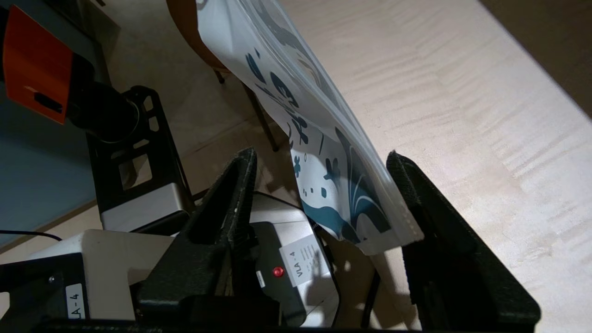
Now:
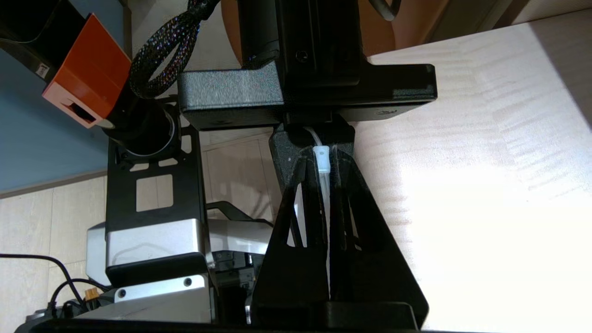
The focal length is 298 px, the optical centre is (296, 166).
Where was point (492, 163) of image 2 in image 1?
[382, 37]
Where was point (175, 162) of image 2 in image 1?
[147, 141]
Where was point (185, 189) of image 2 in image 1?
[160, 162]
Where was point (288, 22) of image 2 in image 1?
moved
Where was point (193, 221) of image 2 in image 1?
[172, 185]
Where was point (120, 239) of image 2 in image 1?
[112, 216]
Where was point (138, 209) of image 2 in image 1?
[125, 188]
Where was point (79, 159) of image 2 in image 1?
[83, 185]
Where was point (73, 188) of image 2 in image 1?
[86, 215]
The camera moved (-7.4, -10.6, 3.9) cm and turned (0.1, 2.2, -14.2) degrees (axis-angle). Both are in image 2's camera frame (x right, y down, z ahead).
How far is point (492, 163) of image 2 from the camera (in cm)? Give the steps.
In image 1: (382, 37)
Lens distortion: small
Without the rotation = (382, 37) rotated by (-0.1, -2.2, 14.2) degrees = (398, 62)
Disparity in y = 62 - 163 = -101 px
Pixels from centre = 62 - 166 = -104 px
Depth = (focal length × move down - pixels from centre × move ahead) / disparity = (298 × (-10.6) - (-104) × 3.9) / (-101) = (-3158.8 - (-405.6)) / (-101) = -2753.2 / (-101) = 27.3 cm
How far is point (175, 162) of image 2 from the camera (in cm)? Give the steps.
In image 1: (147, 141)
Lens distortion: small
Without the rotation = (147, 141) rotated by (-0.1, -2.2, 14.2) degrees = (143, 103)
Disparity in y = 103 - 162 = -59 px
Pixels from centre = 103 - 166 = -63 px
Depth = (focal length × move down - pixels from centre × move ahead) / disparity = (298 × (-10.6) - (-63) × 3.9) / (-59) = (-3158.8 - (-245.7)) / (-59) = -2913.1 / (-59) = 49.4 cm
